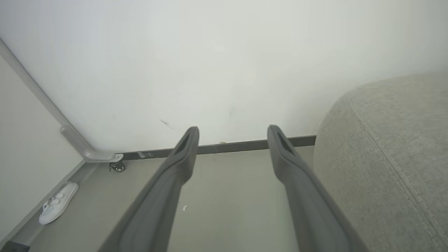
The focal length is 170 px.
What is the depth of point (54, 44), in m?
0.527
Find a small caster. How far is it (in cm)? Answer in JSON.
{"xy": [119, 167], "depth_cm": 76.2}
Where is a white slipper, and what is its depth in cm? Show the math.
Location: (58, 203)
Edge pixels: (52, 197), (65, 210)
Apparent span = √((65 - 52)² + (210 - 197)²) = 18 px
True span ≈ 7.1 cm
Depth = focal length × true span / apparent span = 170 × 7.1 / 18 = 67.1 cm
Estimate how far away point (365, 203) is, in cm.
18.2
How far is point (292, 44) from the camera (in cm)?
43.2
